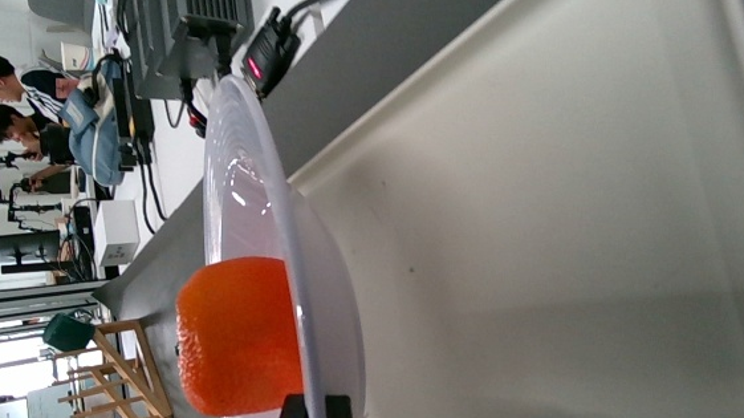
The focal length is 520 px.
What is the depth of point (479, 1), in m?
0.21
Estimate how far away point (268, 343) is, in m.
0.19
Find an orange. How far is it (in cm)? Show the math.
Pixel: (240, 362)
Opposite edges: (226, 261), (245, 413)
Apparent size = √((245 − 226)² + (413 − 261)²) = 153 px
Actual size ≈ 6.0 cm
Depth = focal length × actual size ÷ apparent size = 520 × 6.0 ÷ 153 = 20.4 cm
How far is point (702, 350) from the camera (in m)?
0.15
